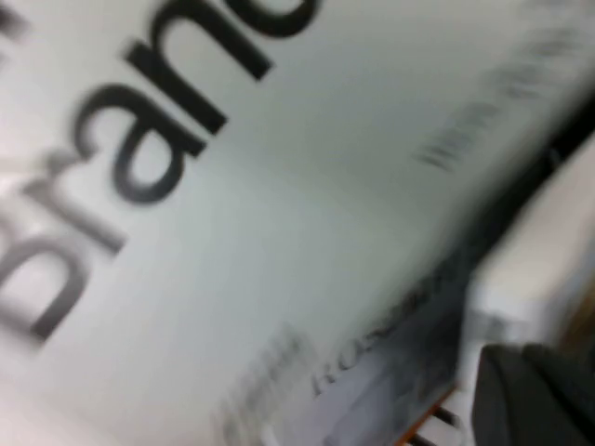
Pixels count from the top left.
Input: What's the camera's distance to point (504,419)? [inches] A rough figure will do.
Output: 4 in.
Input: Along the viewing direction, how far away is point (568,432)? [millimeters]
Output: 81 mm.
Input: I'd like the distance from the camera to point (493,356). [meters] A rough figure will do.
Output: 0.11 m.
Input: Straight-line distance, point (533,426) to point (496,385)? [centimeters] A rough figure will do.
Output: 2 cm.
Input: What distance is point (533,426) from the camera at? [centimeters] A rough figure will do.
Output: 8 cm.
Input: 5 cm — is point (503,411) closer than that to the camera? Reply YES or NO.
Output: NO.
